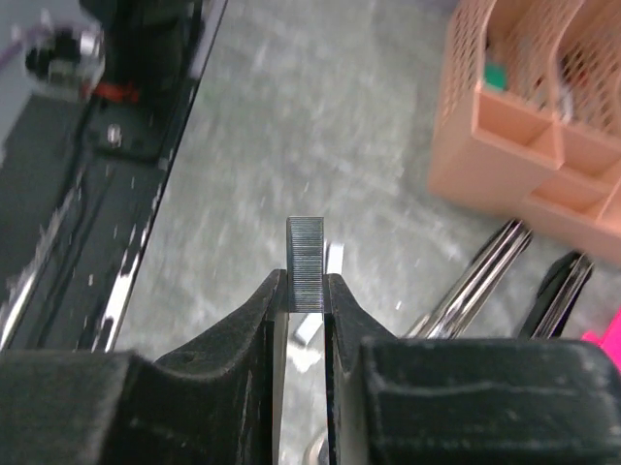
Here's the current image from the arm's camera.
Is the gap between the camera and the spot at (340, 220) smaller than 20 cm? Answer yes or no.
no
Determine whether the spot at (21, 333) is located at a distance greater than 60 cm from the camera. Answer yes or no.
no
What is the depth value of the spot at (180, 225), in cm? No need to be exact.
about 34 cm
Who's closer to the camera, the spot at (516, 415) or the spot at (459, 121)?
the spot at (516, 415)
